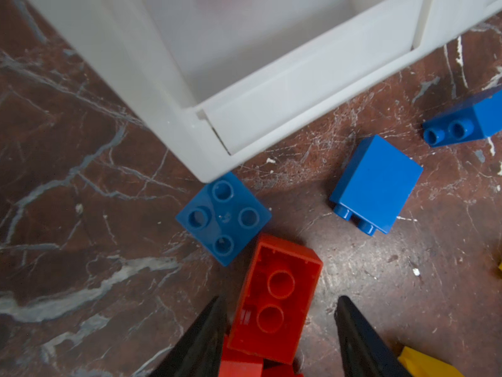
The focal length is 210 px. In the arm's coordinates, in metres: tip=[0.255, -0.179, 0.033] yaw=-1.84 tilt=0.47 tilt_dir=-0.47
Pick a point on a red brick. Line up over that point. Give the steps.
Red brick: at (277, 261)
Going straight down, the gripper lands at: (278, 301)
Error right in the image ≈ 0.000 m
Error up in the image ≈ 0.016 m
Image right, in the arm's axes = (cos(yaw), sin(yaw)) = (cos(-1.84), sin(-1.84)) = (-0.266, -0.964)
Image up, in the arm's axes = (-sin(yaw), cos(yaw)) = (0.964, -0.266)
Move = error right * image right + error up * image up = 0.000 * (-0.266, -0.964) + 0.016 * (0.964, -0.266) = (0.015, -0.004) m
Goal = tip + move = (0.255, -0.179) + (0.015, -0.004) = (0.270, -0.183) m
Length of the move = sqrt(0.015^2 + (-0.004)^2) = 0.016 m
Lined up to begin with (within 0.02 m)? 0.016 < 0.02, so yes
